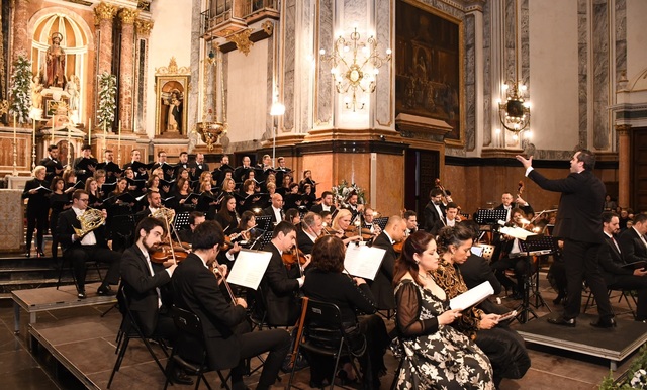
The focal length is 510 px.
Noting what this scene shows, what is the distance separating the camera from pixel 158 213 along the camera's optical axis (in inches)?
284

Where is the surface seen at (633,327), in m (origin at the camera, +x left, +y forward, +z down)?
(-3.58, 5.86, 1.53)

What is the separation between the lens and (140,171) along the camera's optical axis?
11.0 metres

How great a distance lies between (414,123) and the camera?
1475 cm

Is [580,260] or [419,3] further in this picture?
[419,3]

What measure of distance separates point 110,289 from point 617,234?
7480mm

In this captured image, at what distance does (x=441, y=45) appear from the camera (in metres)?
17.0

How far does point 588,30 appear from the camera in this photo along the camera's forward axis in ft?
60.3

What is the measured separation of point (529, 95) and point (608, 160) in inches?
140

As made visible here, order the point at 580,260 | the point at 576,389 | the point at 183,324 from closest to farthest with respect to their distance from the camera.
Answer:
the point at 183,324 → the point at 576,389 → the point at 580,260

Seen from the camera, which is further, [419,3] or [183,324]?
[419,3]

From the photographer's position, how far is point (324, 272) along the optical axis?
14.4 feet

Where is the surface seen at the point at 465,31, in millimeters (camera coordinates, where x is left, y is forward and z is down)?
(-5121, 18312, -5887)

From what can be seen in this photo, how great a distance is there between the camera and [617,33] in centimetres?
1777

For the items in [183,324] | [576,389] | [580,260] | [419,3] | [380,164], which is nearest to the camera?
[183,324]

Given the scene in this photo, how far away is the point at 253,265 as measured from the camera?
15.2 ft

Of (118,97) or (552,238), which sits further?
(118,97)

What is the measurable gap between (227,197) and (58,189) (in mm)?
3002

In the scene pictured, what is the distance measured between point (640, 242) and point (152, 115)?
16.6 metres

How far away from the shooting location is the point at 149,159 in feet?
62.1

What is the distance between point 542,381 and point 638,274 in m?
2.78

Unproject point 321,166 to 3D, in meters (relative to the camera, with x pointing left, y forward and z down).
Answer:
(0.04, 13.16, -0.75)

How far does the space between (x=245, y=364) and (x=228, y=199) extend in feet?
14.3
